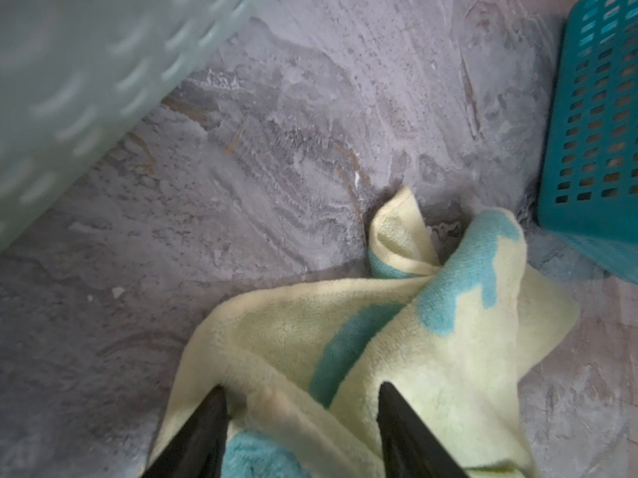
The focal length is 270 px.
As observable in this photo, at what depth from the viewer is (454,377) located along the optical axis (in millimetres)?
127

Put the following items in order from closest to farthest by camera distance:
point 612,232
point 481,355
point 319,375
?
point 319,375 < point 481,355 < point 612,232

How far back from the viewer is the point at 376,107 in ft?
0.472

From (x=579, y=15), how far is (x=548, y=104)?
70 mm

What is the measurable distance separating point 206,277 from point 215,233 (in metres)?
0.016

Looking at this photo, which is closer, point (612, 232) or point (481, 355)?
point (481, 355)

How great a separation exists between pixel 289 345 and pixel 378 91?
0.127m

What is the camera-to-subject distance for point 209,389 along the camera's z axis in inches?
3.44

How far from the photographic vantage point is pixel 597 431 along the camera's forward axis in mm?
383

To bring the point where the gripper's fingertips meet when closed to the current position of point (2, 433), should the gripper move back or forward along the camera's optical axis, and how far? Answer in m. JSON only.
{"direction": "back", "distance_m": 0.022}

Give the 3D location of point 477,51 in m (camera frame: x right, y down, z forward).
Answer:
(0.106, -0.118, 0.192)

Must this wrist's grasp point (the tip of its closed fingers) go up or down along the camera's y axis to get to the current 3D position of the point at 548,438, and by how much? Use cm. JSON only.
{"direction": "down", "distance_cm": 14.2}

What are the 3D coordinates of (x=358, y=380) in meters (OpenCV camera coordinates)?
(0.015, 0.051, 0.103)

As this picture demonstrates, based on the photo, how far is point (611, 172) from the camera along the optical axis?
207mm

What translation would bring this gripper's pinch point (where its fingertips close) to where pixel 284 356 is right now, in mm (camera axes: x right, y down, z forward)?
(-8, -7, 18)

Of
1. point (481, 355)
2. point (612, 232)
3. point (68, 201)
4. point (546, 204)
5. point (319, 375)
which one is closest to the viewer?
point (68, 201)

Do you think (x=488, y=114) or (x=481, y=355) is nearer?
(x=481, y=355)

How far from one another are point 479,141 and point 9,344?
0.256 metres

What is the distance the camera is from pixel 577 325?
322 mm

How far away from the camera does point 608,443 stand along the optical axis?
16.36 inches

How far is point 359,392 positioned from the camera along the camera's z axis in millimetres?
101

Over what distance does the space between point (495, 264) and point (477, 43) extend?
0.472 feet

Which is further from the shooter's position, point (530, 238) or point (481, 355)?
point (530, 238)

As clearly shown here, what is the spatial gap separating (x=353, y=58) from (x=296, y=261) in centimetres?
9.7

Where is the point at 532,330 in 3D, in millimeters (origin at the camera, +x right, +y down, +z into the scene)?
(145, 59, 192)

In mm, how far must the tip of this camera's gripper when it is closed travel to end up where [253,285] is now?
44

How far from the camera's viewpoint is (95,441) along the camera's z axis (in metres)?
0.082
